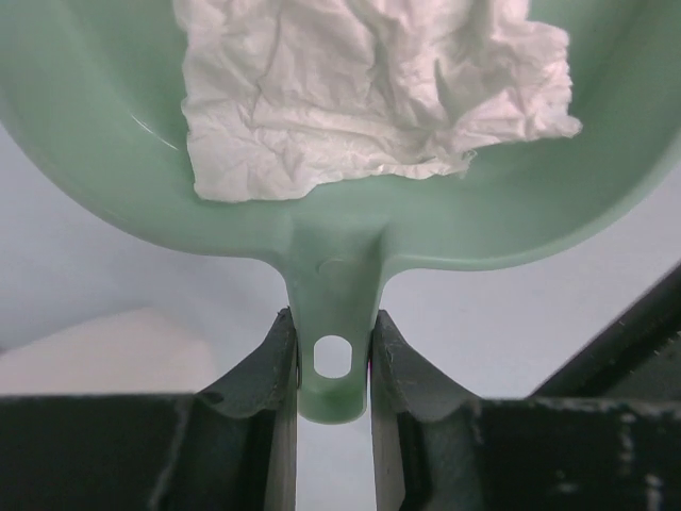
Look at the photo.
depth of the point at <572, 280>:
33 cm.
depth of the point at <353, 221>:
12 cm.
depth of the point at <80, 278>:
41 cm.
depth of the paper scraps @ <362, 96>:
11 cm.
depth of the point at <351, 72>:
11 cm.
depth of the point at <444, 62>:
10 cm.
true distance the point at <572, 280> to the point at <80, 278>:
45 cm.
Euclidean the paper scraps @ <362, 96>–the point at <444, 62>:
2 cm.
